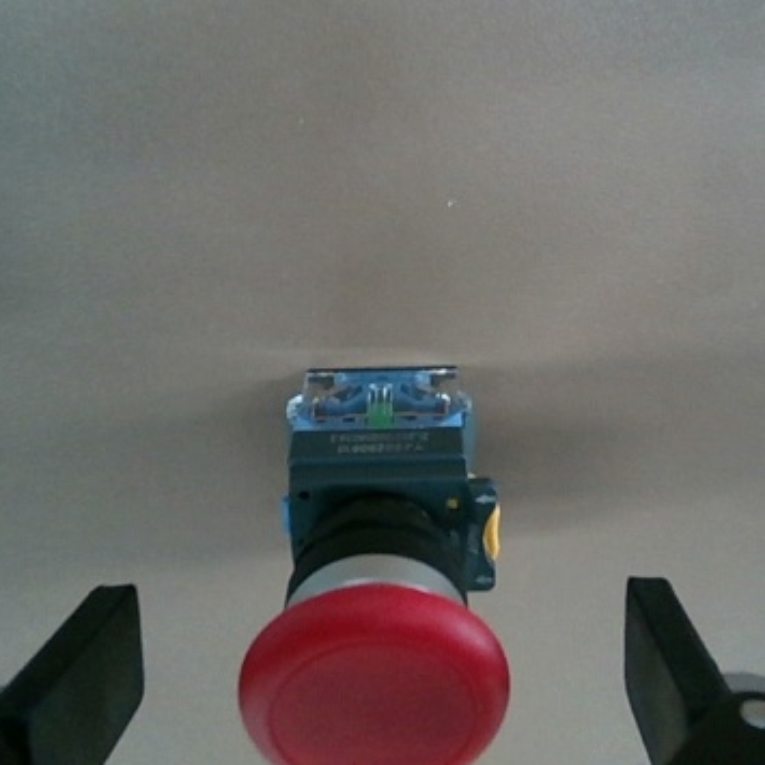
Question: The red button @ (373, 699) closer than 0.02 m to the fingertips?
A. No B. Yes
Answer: A. No

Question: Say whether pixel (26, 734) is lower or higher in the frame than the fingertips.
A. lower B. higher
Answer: A. lower

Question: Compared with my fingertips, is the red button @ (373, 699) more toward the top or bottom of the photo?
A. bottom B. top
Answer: A. bottom

